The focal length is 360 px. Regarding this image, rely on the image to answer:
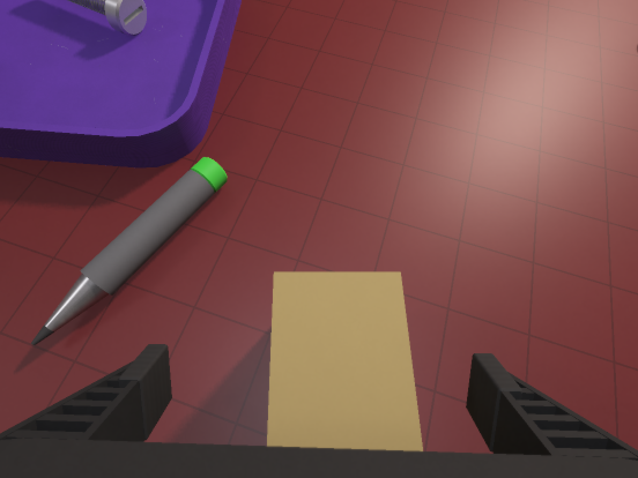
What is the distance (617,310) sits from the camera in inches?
6.10

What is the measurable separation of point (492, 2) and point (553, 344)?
0.23m

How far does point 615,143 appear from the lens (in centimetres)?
19.4

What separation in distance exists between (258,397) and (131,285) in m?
0.07

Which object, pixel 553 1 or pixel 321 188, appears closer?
pixel 321 188

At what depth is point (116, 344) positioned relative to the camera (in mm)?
140

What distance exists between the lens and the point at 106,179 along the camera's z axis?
0.561 feet

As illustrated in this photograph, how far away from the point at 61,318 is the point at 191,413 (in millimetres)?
60

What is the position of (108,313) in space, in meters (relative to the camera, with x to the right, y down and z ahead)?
(-0.085, 0.030, 0.145)

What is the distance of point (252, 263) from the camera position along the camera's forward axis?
0.513 ft

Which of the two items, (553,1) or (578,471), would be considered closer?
(578,471)

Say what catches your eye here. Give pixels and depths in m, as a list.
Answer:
- marker (138,243): 0.143 m
- tray (82,58): 0.200 m
- block (341,363): 0.093 m
- bolt (115,5): 0.190 m

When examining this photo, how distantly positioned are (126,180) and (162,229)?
0.04 m

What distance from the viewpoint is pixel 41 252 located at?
0.506ft

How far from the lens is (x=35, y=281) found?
14.9 centimetres

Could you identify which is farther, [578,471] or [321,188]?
[321,188]

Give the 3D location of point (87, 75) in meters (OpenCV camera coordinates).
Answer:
(-0.128, -0.090, 0.195)

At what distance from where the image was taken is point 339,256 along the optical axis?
16.0cm
